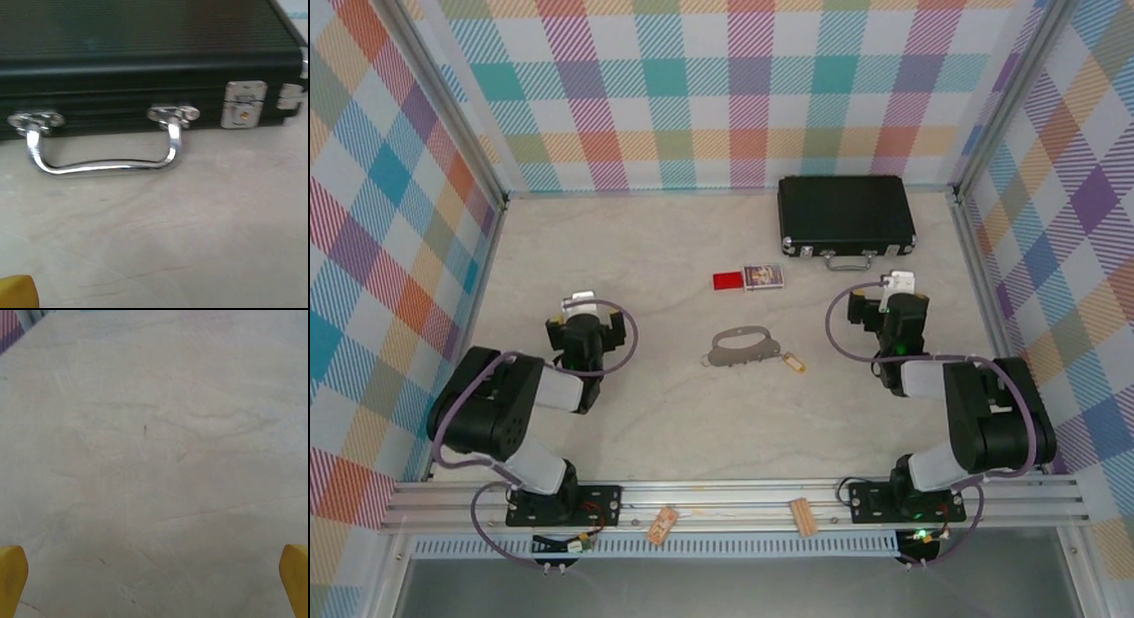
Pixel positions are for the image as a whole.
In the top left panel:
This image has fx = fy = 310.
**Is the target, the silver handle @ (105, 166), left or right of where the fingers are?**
left

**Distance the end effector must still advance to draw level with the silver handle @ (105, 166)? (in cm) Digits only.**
12.8

